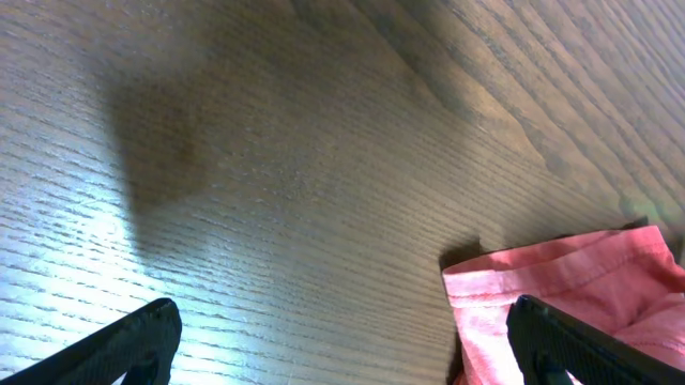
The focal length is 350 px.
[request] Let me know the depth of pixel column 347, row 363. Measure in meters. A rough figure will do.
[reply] approx. 0.18 m
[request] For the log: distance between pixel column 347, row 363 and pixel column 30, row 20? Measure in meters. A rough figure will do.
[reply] approx. 0.19 m
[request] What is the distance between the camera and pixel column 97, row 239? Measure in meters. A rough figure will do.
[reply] approx. 0.13 m
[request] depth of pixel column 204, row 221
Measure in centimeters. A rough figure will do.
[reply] approx. 14 cm
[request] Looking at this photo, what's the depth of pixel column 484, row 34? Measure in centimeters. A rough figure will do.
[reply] approx. 17 cm
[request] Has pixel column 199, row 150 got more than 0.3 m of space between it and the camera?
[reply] no
